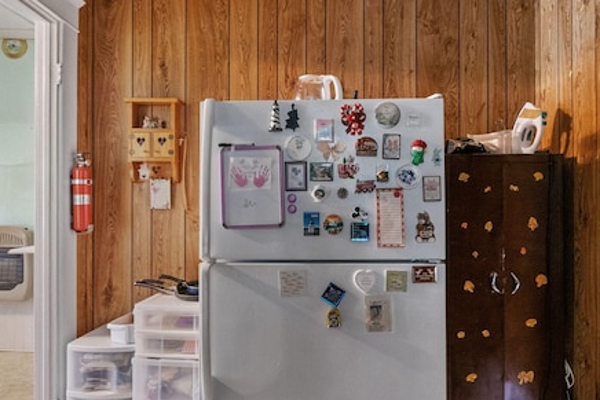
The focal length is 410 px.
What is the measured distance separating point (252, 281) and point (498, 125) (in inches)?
64.3

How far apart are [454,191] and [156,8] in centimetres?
180

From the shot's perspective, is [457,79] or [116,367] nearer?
[116,367]

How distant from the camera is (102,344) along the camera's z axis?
1896mm

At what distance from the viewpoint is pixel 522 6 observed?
222 cm

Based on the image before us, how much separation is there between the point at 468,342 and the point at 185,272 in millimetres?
1454

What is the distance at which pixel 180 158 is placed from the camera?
2.24 metres

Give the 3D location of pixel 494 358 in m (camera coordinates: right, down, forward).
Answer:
(0.86, 0.70, 1.73)

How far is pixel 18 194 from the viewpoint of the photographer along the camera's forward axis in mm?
3357

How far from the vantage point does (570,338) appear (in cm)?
183

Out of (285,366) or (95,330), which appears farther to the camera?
(95,330)

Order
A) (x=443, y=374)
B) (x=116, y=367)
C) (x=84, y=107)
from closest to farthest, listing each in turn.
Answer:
(x=443, y=374) < (x=116, y=367) < (x=84, y=107)

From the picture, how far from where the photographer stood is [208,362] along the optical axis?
4.43 feet

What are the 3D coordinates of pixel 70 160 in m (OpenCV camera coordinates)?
(-1.10, -0.19, 2.09)

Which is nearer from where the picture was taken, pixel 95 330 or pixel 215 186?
pixel 215 186

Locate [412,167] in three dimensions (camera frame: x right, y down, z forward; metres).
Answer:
(0.37, -0.11, 1.35)

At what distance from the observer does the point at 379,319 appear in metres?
1.32

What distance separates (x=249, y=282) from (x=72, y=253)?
118 cm

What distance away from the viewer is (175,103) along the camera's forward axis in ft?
7.21

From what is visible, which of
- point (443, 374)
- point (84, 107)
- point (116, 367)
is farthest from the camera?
point (84, 107)

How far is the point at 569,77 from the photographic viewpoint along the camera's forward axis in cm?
194

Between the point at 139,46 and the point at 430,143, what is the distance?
1.69 m

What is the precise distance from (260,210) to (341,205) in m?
0.27
